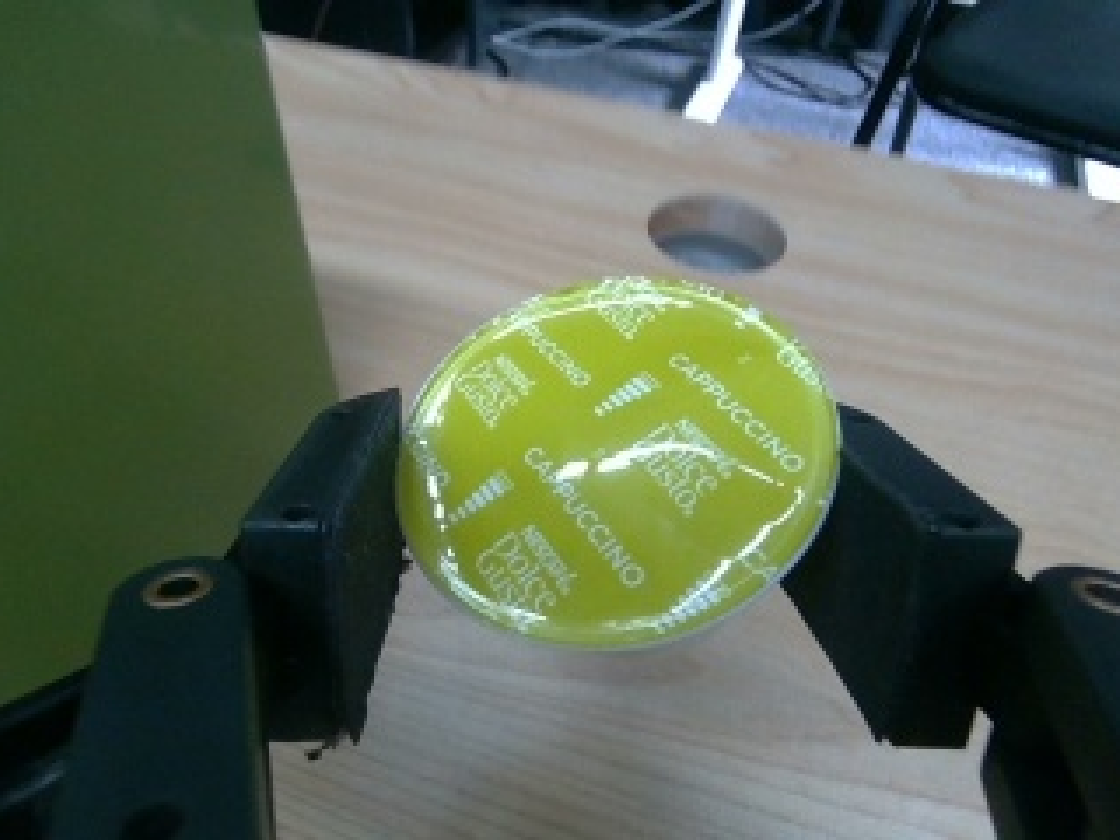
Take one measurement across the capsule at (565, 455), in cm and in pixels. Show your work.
Physical span ≈ 4.9 cm
Endpoints: (407, 436), (831, 489)
Apparent span = √((831 − 407)² + (489 − 436)²) = 427 px
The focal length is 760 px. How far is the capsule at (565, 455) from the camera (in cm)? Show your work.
Distance from the camera = focal length × physical span ÷ apparent span = 760 × 4.9 ÷ 427 = 8.7 cm
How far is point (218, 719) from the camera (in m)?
0.052
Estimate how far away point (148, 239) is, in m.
0.126
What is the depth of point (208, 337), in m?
0.146
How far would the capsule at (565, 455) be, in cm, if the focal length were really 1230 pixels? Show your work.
Distance from the camera = focal length × physical span ÷ apparent span = 1230 × 4.9 ÷ 427 = 14.1 cm
